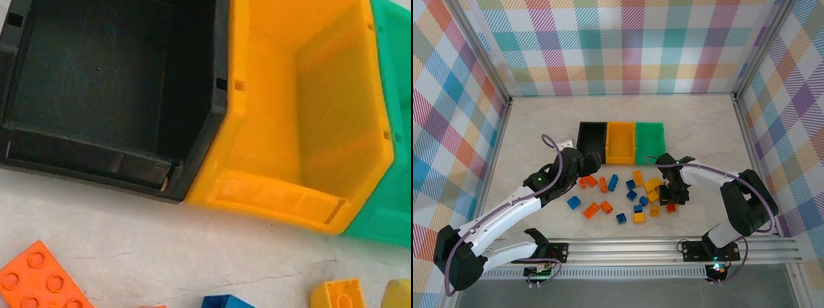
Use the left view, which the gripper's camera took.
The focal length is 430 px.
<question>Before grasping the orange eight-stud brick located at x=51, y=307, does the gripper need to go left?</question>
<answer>yep</answer>
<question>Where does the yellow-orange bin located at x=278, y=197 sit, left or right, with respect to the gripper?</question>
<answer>right</answer>
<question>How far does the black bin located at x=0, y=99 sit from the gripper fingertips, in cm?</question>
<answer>14.8 centimeters</answer>
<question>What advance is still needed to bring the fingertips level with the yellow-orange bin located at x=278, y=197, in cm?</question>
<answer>16.0 centimeters</answer>
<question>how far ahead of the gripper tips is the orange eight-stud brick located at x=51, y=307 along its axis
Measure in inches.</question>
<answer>3.6 inches</answer>
